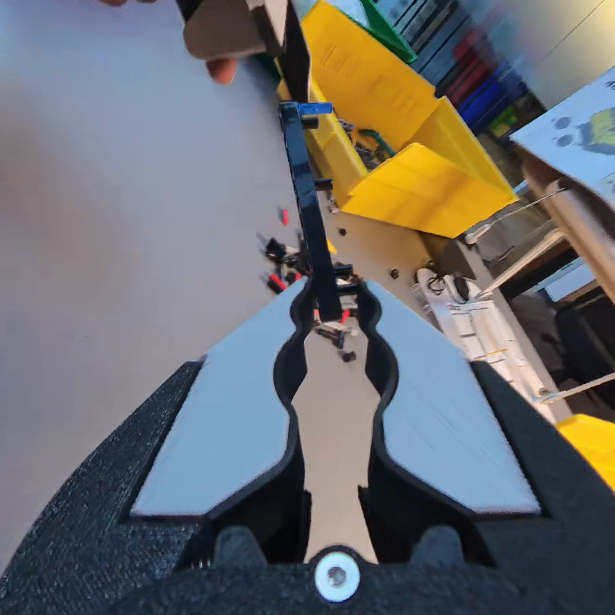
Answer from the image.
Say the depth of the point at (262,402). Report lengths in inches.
3.3
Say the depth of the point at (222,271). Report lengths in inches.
10.5
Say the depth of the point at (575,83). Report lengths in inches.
141.7
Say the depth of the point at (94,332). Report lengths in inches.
7.7
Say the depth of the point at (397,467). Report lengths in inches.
2.7
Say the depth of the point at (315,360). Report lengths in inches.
10.7
